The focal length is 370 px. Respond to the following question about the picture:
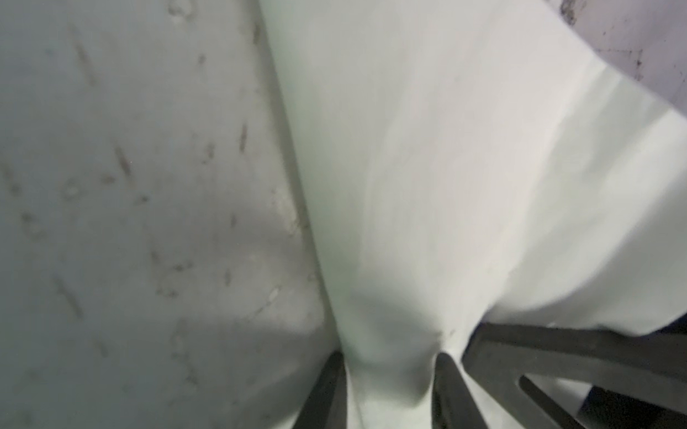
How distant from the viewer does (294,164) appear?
0.242ft

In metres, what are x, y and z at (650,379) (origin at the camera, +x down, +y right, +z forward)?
(0.038, 0.077, 0.088)

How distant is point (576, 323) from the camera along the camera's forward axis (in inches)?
3.98

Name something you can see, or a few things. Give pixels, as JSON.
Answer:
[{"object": "paper napkin", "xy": [447, 123]}]

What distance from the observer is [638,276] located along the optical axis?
9.0 cm

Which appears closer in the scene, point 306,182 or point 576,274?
point 306,182

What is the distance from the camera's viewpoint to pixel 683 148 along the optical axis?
77 millimetres

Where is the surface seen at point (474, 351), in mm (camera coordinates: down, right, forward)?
(36, 38, 109)

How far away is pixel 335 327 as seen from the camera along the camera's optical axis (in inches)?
3.83

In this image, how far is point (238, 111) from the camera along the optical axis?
6.5cm

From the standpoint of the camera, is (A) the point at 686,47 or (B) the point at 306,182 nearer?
(B) the point at 306,182

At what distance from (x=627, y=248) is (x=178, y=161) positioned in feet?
0.344

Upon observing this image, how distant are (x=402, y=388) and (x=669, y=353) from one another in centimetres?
6.9

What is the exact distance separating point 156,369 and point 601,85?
10.5 cm

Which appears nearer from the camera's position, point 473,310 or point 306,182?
point 306,182

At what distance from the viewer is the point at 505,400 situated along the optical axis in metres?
0.111

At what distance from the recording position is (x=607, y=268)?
93 mm
